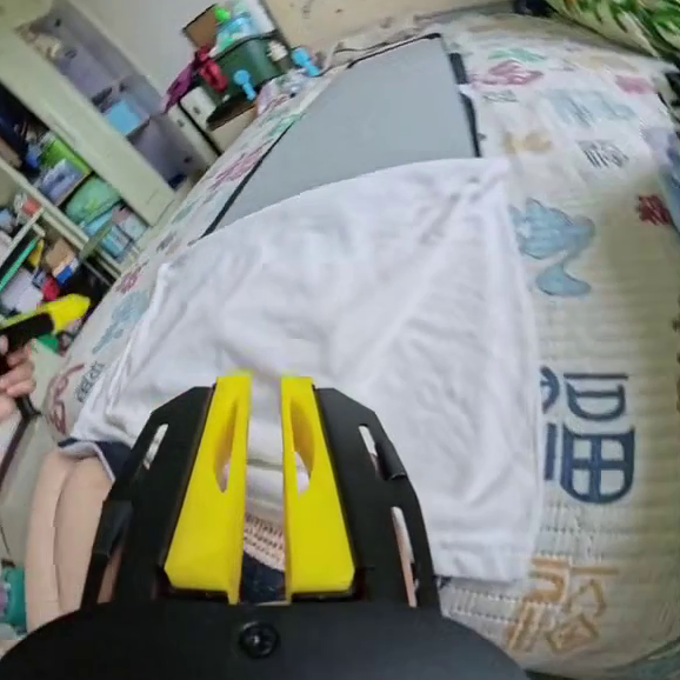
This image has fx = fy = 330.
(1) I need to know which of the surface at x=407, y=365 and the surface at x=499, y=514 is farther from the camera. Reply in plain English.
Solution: It's the surface at x=407, y=365.
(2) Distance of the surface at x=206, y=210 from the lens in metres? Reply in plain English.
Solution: It's about 0.94 metres away.
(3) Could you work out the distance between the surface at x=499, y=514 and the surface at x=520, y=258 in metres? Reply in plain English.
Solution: Somewhere around 0.26 metres.
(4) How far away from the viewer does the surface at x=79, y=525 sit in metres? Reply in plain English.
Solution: About 0.25 metres from the camera.
